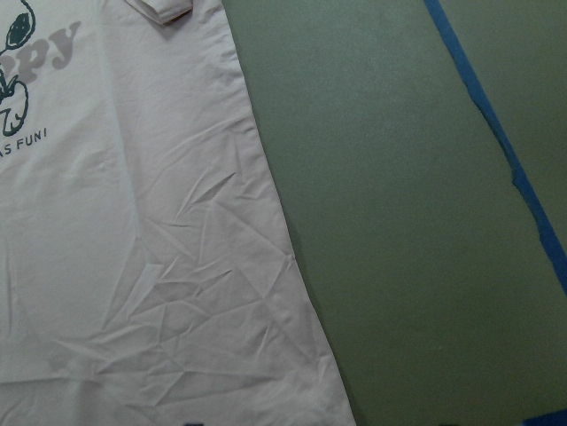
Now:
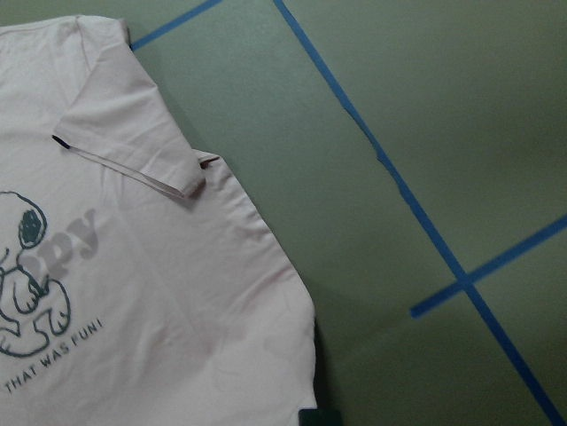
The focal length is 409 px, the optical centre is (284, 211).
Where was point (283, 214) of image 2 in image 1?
[355, 235]
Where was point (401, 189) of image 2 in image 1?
[543, 234]
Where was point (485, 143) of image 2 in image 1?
out of view
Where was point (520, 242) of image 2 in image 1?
out of view
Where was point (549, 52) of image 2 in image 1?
out of view
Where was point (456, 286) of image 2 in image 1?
out of view
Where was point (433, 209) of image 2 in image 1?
out of view
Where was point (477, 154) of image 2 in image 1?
out of view
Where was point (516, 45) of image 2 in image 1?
out of view
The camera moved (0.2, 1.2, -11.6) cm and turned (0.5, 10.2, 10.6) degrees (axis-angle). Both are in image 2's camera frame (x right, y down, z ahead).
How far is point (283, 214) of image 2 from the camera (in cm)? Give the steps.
In image 1: (355, 235)
Lens distortion: small
Without the rotation = (355, 235) rotated by (-0.5, -10.2, -10.6) degrees = (285, 232)
Shift in y = 232 − 214 = 18 px
Pixels from centre = 232 − 211 = 21 px
Depth = (focal length × move down − pixels from centre × move ahead) / shift = (409 × 1.2 − 21 × (-11.6)) / 18 = (490.8 − (-243.6)) / 18 = 734.4 / 18 = 40.8 cm
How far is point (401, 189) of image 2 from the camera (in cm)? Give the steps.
In image 1: (543, 234)
Lens distortion: small
Without the rotation = (543, 234) rotated by (-0.5, -10.2, -10.6) degrees = (451, 198)
Shift in x = 451 − 401 = 50 px
Pixels from centre = 451 − 284 = 167 px
Depth = (focal length × move right − pixels from centre × move ahead) / shift = (409 × 0.2 − 167 × (-11.6)) / 50 = (81.8 − (-1937.2)) / 50 = 2019 / 50 = 40.4 cm
